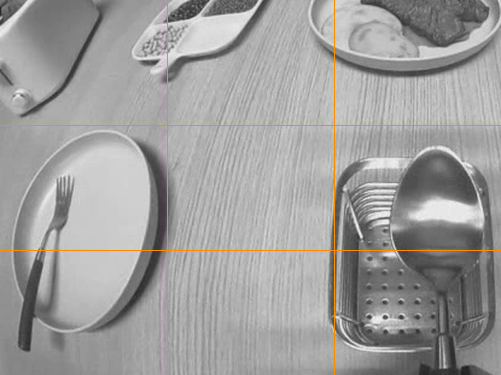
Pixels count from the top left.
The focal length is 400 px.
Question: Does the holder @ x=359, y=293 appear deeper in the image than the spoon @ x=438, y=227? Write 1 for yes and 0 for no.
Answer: 1

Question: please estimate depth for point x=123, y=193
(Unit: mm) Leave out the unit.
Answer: 381

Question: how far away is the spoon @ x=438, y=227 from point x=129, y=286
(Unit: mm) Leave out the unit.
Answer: 257

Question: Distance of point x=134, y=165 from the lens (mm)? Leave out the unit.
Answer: 383

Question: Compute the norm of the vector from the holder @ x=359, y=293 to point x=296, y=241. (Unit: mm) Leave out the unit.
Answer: 72

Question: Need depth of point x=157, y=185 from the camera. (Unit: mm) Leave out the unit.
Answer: 383

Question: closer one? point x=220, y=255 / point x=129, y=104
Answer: point x=220, y=255

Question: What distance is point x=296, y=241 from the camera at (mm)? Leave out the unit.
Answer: 303

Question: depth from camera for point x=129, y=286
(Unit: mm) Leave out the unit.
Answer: 312

